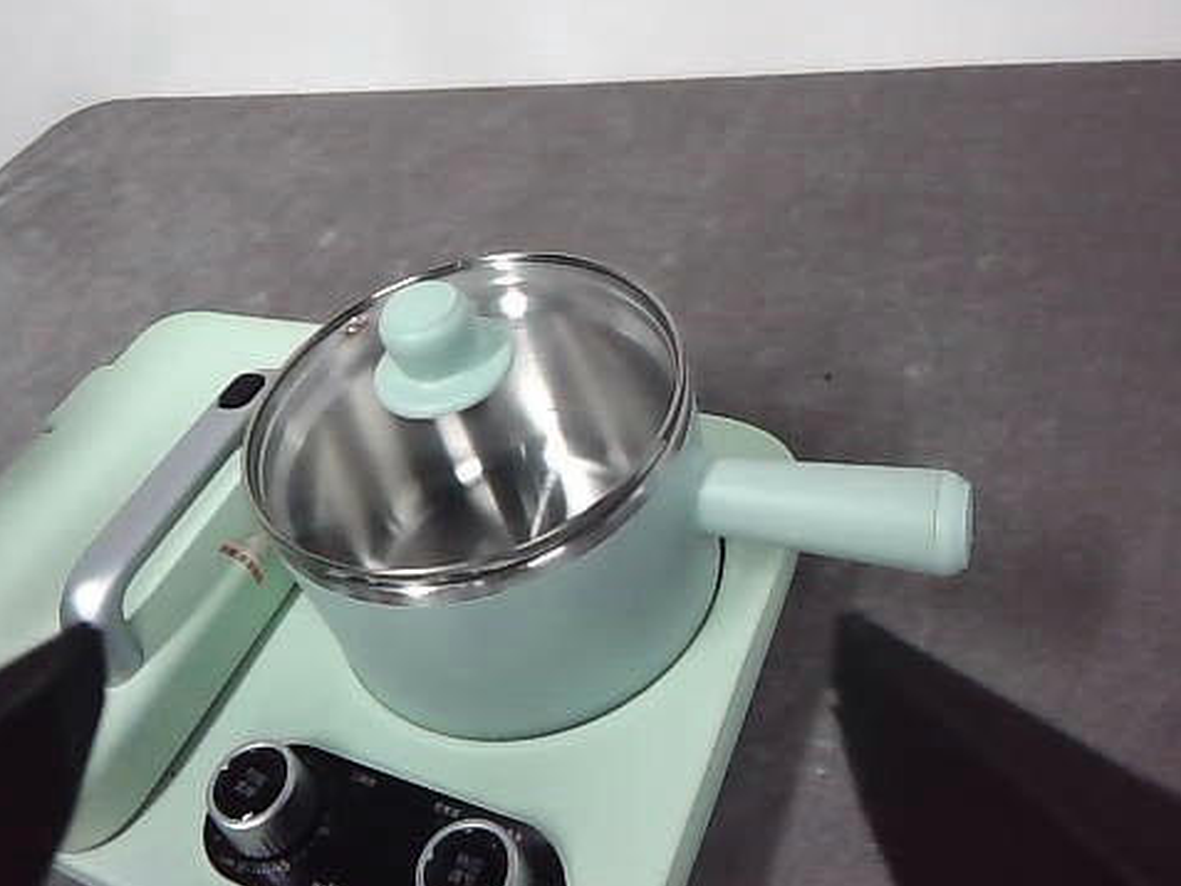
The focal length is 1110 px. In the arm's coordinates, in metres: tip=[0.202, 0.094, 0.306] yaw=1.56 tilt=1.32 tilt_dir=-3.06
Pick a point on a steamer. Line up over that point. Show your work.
Steamer: pixel (523, 627)
Going straight down, the gripper lands: below the image
Error right in the image ≈ -0.038 m
Error up in the image ≈ 0.152 m
Image right, in the arm's axes = (cos(yaw), sin(yaw)) = (cos(1.56), sin(1.56)) = (0.011, 1.000)
Image up, in the arm's axes = (-sin(yaw), cos(yaw)) = (-1.000, 0.011)
Move = error right * image right + error up * image up = -0.038 * (0.011, 1.000) + 0.152 * (-1.000, 0.011) = (-0.152, -0.036) m
Goal = tip + move = (0.202, 0.094) + (-0.152, -0.036) = (0.050, 0.058) m
Distance to move = sqrt((-0.152)^2 + (-0.036)^2) = 0.156 m
Lined up already (within 0.02 m)? 0.156 >= 0.02, so no
